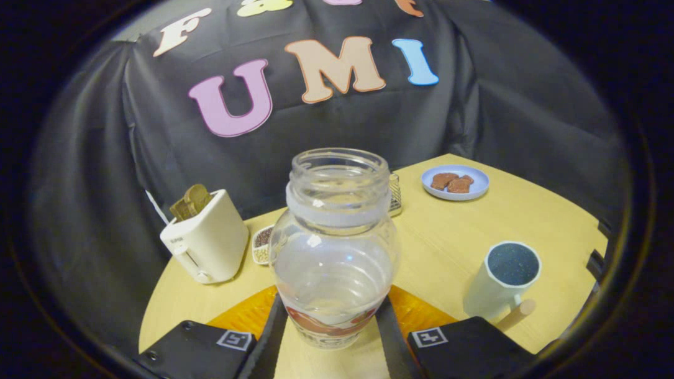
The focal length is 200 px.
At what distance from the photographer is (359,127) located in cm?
77.6

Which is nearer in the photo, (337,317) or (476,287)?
(337,317)

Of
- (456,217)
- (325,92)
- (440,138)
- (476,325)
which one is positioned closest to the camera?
(476,325)

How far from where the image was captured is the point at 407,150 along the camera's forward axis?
0.86m

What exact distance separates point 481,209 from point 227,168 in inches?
32.91

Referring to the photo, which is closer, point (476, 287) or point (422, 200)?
point (476, 287)

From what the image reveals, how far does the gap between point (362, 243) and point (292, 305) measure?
51 millimetres

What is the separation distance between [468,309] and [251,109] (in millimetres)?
852

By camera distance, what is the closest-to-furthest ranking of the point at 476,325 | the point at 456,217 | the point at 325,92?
the point at 476,325
the point at 456,217
the point at 325,92

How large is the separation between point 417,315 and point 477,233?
0.36m

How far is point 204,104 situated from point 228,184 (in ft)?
1.25

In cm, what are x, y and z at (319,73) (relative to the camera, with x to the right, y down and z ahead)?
(-6.4, -51.1, 65.9)

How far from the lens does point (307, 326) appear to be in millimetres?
91

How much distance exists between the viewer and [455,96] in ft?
2.65

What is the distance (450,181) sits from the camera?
548mm

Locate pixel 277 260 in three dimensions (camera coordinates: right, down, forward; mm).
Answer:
(-27, 36, 83)

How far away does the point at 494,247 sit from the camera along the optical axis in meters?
0.19

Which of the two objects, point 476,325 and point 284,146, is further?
point 284,146

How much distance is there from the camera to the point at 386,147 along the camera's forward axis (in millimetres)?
833

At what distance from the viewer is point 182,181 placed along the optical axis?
0.63 meters

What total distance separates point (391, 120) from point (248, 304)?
2.843ft

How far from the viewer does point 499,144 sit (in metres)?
0.86

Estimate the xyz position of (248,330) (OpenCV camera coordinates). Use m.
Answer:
(-0.044, 0.079, 0.070)
